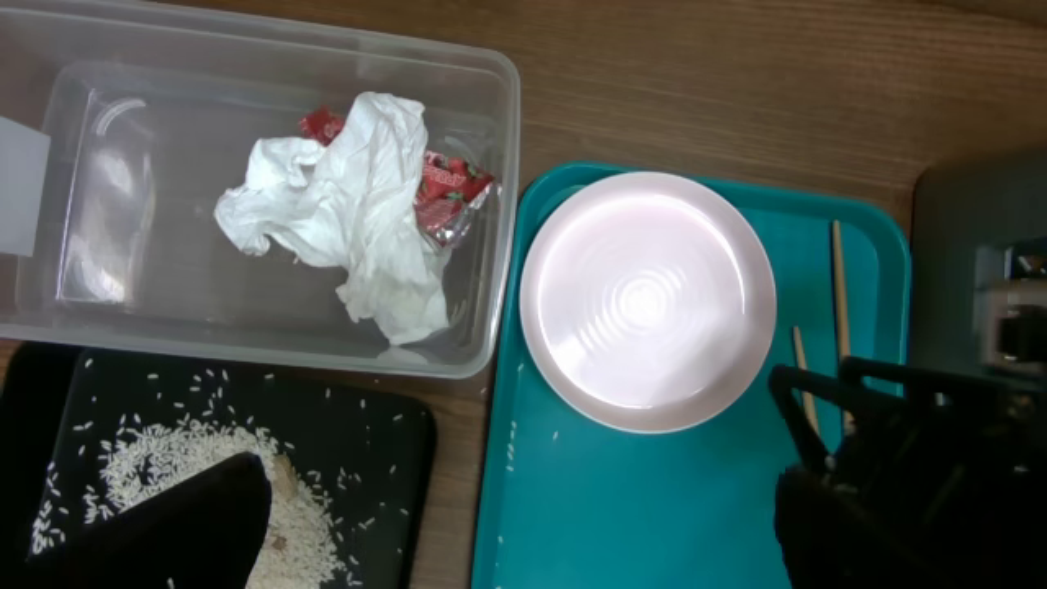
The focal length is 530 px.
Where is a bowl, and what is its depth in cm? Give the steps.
Location: (648, 301)
Edges: (647, 172), (647, 432)
Size in pixels = 432 − 172 = 260 px
Real size ≈ 18.8 cm
Distance from the camera = focal length × real size / size in pixels = 530 × 18.8 / 260 = 38.3 cm
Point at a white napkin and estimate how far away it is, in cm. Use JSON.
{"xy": [324, 197], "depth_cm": 34.5}
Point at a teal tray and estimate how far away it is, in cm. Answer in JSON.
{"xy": [619, 509], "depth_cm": 38.7}
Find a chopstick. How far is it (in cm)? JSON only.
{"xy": [797, 341], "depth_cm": 40.4}
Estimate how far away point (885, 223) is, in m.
0.406
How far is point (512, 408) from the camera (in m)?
0.387
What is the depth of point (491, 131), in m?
0.392
